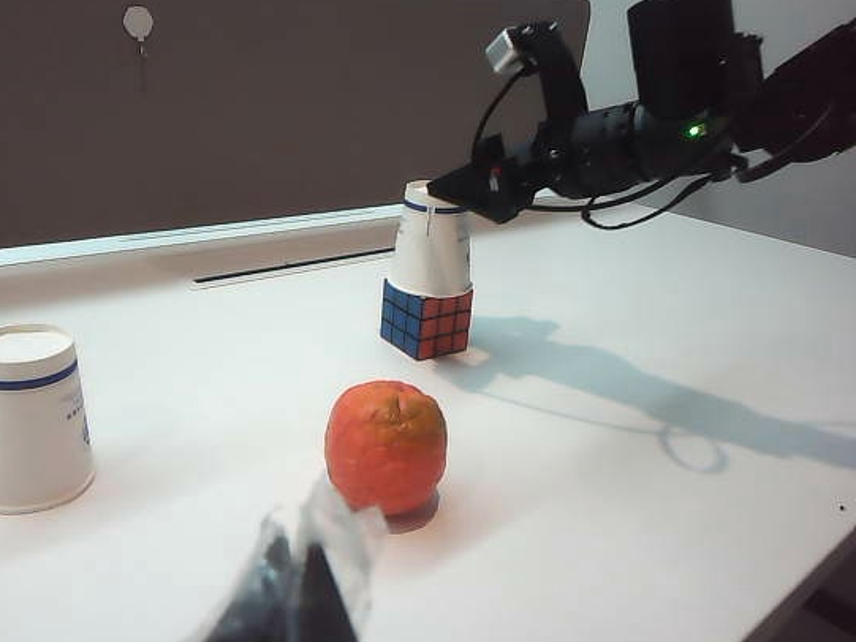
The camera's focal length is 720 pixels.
How far must the end effector move forward until its tips are level with the cup @ (x=27, y=430) in cm?
Answer:
21.9 centimeters.
Sideways, where's the cup @ (x=27, y=430) compared to the fingertips in cm?
Answer:
Left: 16.6 centimeters.
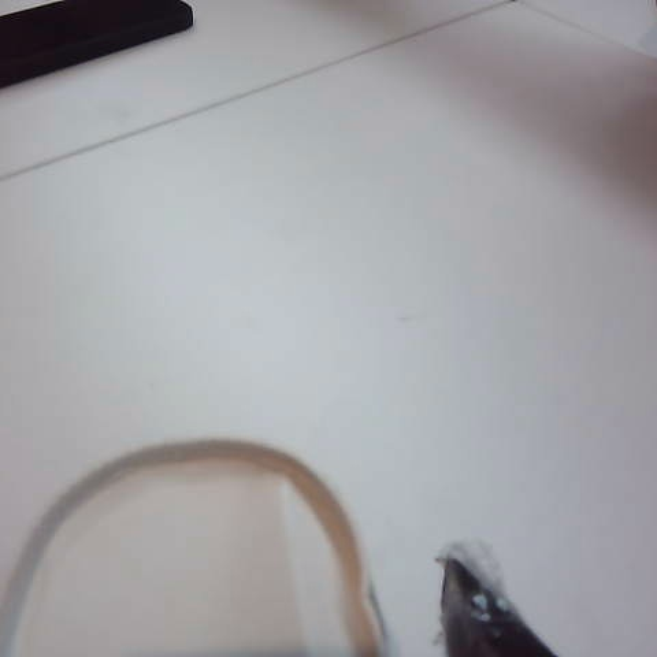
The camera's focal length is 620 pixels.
How far must the end effector move forward until its tips are level with the black phone @ (x=0, y=51) in cm?
Answer:
37.4 centimeters.
Sideways, where's the black phone @ (x=0, y=51) compared to the fingertips in cm?
Answer:
Left: 16.7 centimeters.
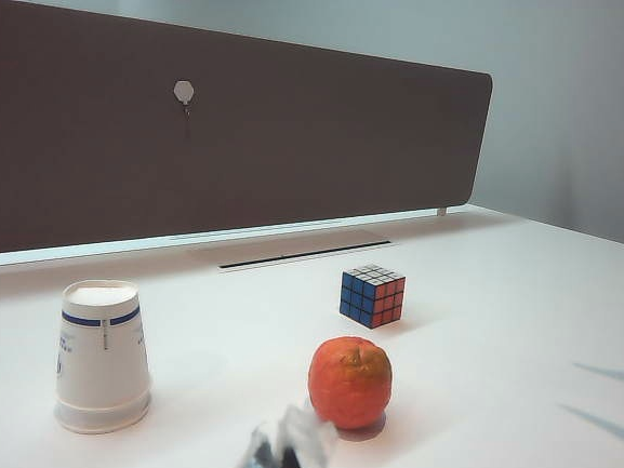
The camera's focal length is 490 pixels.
How far must the end effector move forward until its tips are level with the cup @ (x=104, y=380) in cm?
Answer:
21.9 centimeters.
Sideways, where's the cup @ (x=104, y=380) compared to the fingertips in cm?
Answer:
Left: 15.9 centimeters.
